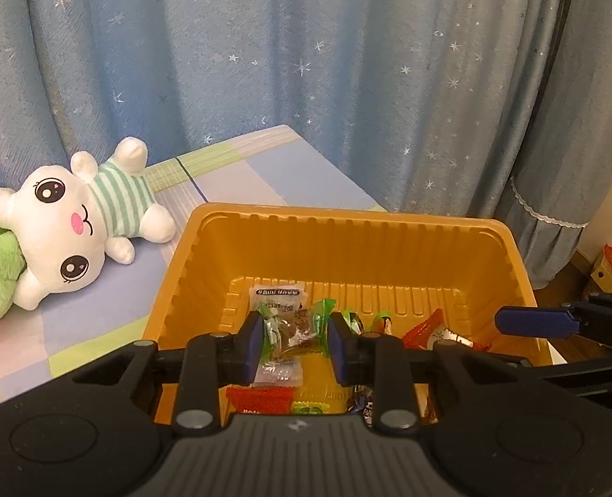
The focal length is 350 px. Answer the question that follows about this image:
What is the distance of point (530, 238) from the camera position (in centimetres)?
104.1

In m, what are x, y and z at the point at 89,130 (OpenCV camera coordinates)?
(-0.310, -0.167, 0.409)

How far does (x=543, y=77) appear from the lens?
2.641ft

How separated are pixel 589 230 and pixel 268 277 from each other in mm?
1540

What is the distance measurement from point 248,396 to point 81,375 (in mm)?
169

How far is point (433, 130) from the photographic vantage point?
3.261ft

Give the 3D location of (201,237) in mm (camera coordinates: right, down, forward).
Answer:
(-83, -8, 269)

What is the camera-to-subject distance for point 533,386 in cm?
6.4

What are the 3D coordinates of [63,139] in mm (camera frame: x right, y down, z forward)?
(-343, -152, 389)

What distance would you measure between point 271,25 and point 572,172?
3.185 feet

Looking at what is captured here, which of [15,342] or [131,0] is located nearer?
[15,342]

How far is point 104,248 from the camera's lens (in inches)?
12.04

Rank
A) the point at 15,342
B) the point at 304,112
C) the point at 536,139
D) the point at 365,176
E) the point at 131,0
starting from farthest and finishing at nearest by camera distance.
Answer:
the point at 536,139 → the point at 365,176 → the point at 304,112 → the point at 131,0 → the point at 15,342

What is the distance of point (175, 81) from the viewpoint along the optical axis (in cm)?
44.8

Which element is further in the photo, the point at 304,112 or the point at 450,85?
the point at 450,85

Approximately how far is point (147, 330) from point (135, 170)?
188 millimetres

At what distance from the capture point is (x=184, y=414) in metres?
0.06

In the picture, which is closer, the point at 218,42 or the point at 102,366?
the point at 102,366

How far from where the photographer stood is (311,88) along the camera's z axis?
0.64 m

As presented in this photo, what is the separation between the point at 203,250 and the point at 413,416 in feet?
0.77

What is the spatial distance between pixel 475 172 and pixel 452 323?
96.9cm

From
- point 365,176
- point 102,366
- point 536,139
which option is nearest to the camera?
point 102,366

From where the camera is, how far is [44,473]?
0.04 metres
